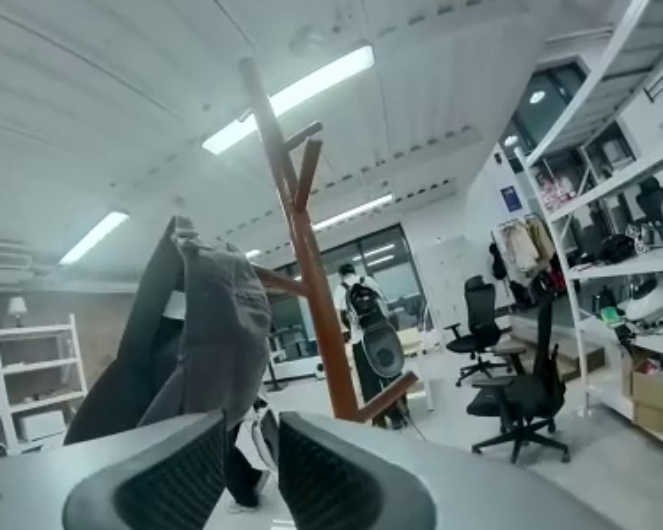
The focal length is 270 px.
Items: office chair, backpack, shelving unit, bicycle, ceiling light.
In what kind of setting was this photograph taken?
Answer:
It was taken indoors, in a brightly lit office or workshop space.
i need the depth for point (39,408)
Answer:
1.6 metres
Please verify whether the lens is less than 0.18 metres from the coat stand at pixel (298,250).
Answer:
nope
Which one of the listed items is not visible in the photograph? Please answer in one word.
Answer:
Bicycle
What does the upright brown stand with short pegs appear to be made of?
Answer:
It appears to be made of wood.
Let me know the depth of point (192,190).
Answer:
2.6 metres
